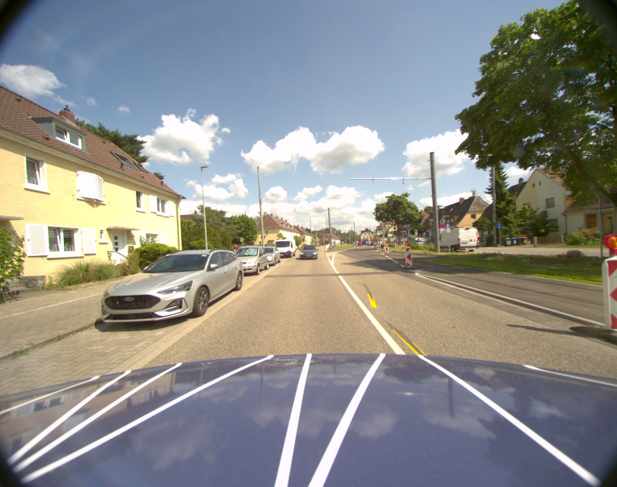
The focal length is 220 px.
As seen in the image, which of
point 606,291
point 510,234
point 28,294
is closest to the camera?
point 606,291

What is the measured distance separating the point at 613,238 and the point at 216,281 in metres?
16.5

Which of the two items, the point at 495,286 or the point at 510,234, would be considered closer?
the point at 495,286

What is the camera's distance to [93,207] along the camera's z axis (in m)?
11.7

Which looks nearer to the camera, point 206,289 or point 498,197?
point 206,289

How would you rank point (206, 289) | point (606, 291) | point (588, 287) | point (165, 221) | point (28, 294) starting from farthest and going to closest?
point (165, 221) → point (28, 294) → point (588, 287) → point (206, 289) → point (606, 291)

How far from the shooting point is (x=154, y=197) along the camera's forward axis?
16200 mm

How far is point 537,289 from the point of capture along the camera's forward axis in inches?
272

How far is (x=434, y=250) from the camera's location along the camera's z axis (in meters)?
24.9

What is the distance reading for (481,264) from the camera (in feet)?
43.1

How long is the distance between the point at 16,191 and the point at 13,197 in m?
0.31

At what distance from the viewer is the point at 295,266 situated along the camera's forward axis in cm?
1600

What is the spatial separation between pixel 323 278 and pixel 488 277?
7.19 metres

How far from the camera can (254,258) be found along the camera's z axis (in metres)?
11.4

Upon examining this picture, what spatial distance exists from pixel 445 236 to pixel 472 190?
54.3 meters

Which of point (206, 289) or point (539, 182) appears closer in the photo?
point (206, 289)

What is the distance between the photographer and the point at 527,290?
6.79m

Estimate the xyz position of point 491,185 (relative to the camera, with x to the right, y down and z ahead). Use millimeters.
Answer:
(23419, -7736, 27960)

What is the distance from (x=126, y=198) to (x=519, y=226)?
39.1 m

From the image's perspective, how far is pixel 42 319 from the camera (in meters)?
5.23

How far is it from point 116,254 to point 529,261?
23927mm

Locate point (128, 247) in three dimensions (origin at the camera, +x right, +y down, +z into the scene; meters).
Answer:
(-11.51, 0.09, 13.76)

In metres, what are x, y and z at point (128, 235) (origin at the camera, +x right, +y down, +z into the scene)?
(-11.56, -0.70, 13.80)
